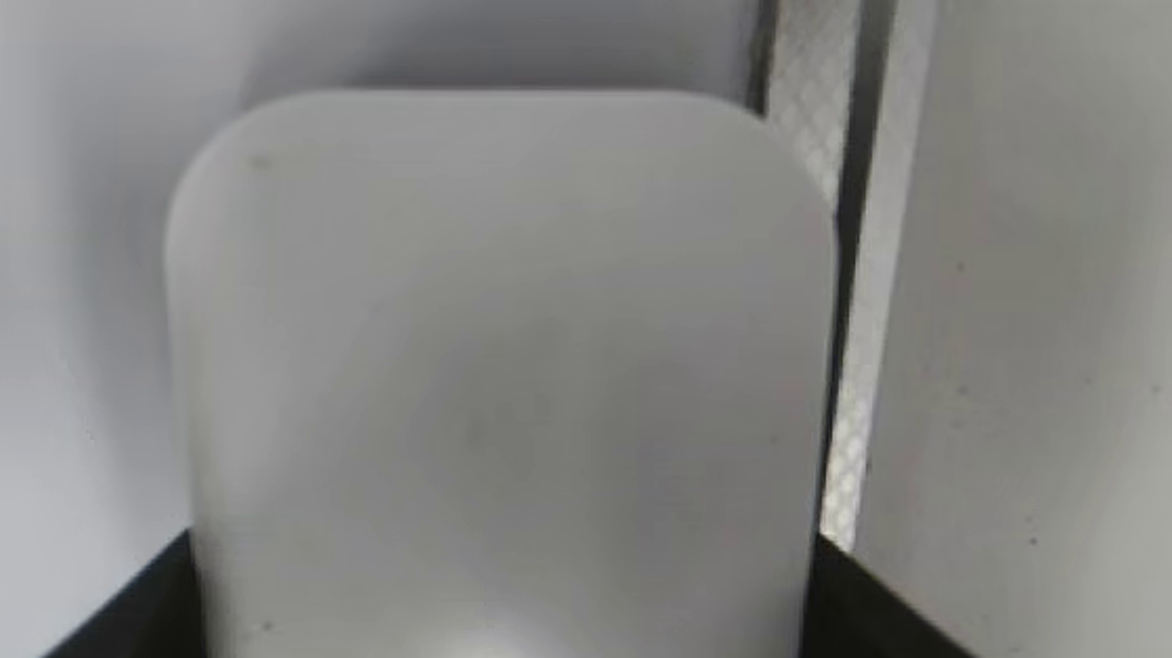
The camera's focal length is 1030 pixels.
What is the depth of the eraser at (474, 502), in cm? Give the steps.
Actual span: about 6.1 cm
Edge pixels: (196, 502), (814, 502)
Apparent span = 814 - 196 = 618 px
Depth = focal length * actual span / apparent span = 1030 * 6.1 / 618 = 10.2 cm
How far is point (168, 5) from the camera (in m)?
0.116
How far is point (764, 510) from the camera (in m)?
0.101
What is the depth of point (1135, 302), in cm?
13.6
